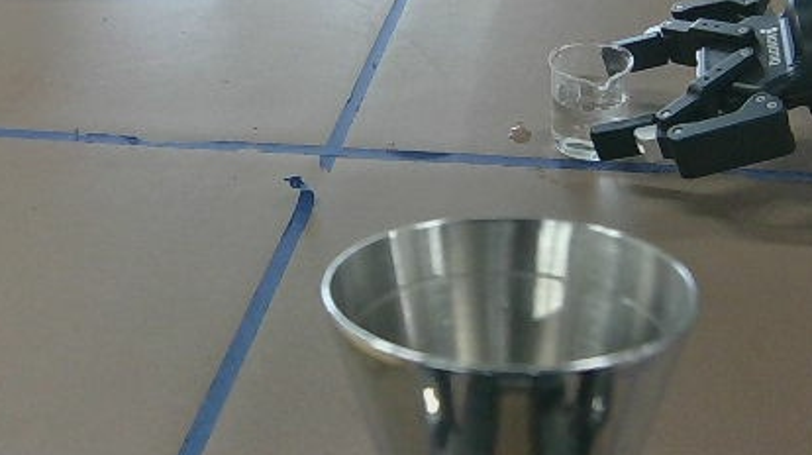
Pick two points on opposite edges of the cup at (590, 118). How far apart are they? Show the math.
Physical size ≈ 7.2 cm
Opposite edges: (590, 44), (590, 159)
Size in the image = 159 - 44 = 115 px
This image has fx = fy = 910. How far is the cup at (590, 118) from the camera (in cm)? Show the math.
Distance = focal length * physical size / size in the image = 910 * 7.2 / 115 = 57.0 cm
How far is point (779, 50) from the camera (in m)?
0.485
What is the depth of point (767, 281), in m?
0.454
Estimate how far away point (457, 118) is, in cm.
60.2
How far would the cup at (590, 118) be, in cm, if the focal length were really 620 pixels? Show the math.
Distance = focal length * physical size / size in the image = 620 * 7.2 / 115 = 38.8 cm
